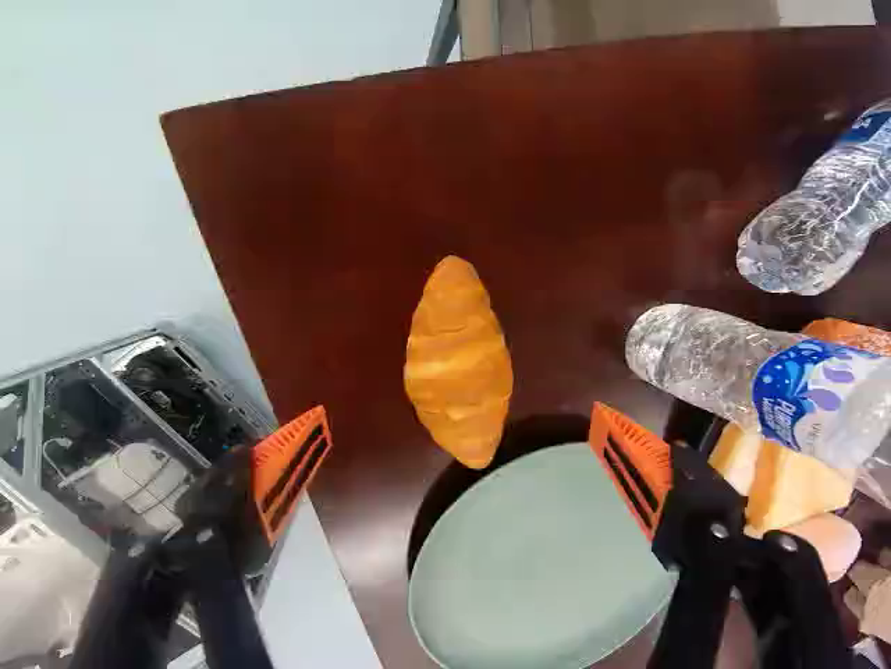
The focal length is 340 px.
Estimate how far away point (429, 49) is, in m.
0.810
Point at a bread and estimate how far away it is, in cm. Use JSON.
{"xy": [460, 375], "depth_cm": 19.4}
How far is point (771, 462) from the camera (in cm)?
28.0
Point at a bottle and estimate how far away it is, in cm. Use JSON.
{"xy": [815, 396], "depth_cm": 14.0}
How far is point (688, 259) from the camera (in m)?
0.254
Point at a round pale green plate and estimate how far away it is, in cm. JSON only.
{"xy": [536, 574], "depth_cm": 30.1}
